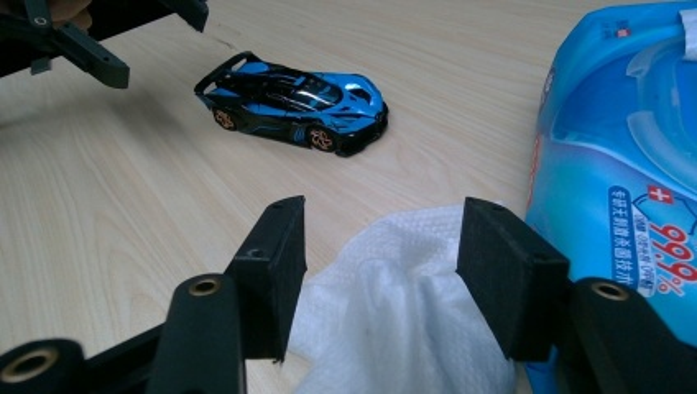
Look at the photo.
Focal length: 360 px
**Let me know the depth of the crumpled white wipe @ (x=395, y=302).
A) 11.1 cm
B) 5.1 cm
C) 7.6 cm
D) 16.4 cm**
D

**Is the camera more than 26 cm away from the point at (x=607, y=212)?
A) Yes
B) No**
B

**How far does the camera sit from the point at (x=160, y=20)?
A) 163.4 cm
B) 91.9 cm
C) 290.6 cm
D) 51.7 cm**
D

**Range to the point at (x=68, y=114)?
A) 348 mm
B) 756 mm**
A

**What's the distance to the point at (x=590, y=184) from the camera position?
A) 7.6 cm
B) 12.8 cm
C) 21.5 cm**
B

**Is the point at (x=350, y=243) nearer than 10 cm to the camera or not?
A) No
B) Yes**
A

